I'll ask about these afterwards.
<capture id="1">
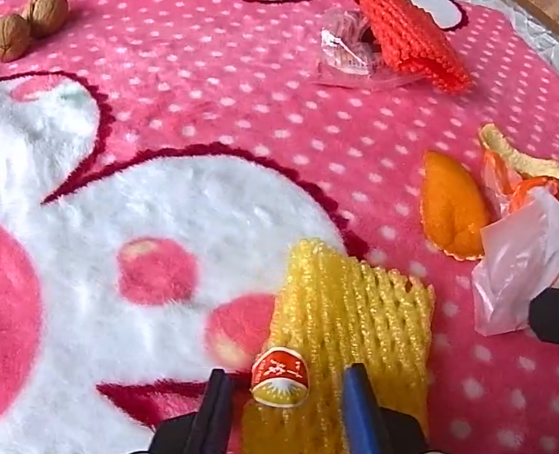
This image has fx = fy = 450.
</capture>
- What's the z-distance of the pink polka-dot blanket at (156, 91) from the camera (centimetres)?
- The depth is 23.0 cm.
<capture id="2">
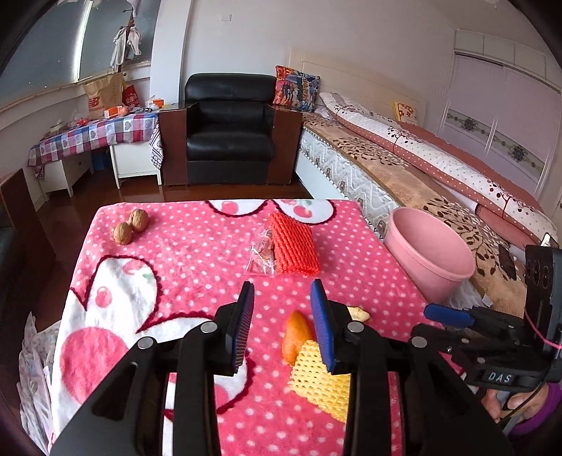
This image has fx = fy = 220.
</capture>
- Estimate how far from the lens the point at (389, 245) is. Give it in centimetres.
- The camera is 37.6 cm from the point at (389, 245).
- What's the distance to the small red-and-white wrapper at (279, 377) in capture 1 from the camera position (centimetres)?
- Estimated at 11.5 cm.
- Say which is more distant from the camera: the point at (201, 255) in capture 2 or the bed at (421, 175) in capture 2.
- I'd go with the bed at (421, 175) in capture 2.
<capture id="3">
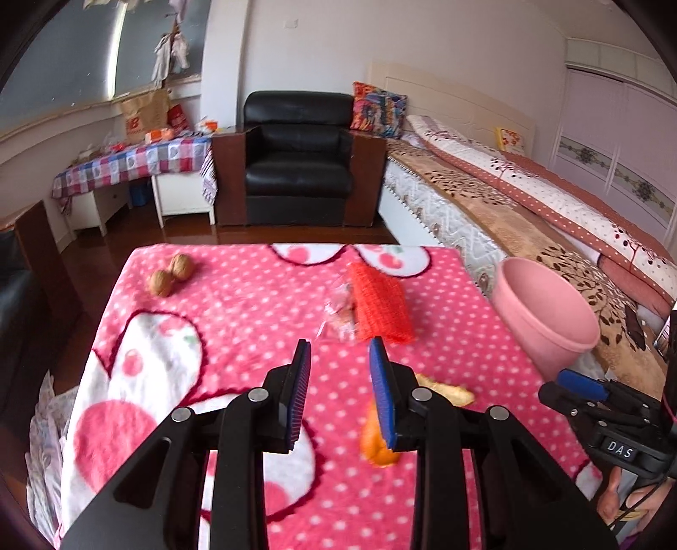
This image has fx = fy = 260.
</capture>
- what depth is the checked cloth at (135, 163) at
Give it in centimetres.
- Approximately 100.8 cm.
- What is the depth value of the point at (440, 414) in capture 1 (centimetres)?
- 12.9 cm.
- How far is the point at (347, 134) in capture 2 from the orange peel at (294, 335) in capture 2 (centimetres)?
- Estimated: 114.2 cm.
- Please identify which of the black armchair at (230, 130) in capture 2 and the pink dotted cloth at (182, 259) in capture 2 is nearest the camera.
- The pink dotted cloth is the nearer one.
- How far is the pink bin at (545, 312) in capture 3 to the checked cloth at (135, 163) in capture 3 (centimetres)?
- Approximately 180.9 cm.
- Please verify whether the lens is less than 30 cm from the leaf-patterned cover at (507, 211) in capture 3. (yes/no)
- No
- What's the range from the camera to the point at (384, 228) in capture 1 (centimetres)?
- 18.3 cm.
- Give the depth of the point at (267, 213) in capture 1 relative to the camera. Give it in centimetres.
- Around 18.0 cm.
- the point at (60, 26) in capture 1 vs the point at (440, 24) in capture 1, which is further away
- The point at (440, 24) in capture 1, it's more distant.
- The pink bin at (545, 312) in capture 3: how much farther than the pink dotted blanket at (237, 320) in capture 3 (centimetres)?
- Depth difference is 13.6 cm.
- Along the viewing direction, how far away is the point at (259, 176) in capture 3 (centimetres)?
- The point at (259, 176) in capture 3 sits about 120.8 cm away.
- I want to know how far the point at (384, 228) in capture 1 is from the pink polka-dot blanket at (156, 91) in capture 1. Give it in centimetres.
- It's about 14.1 cm.
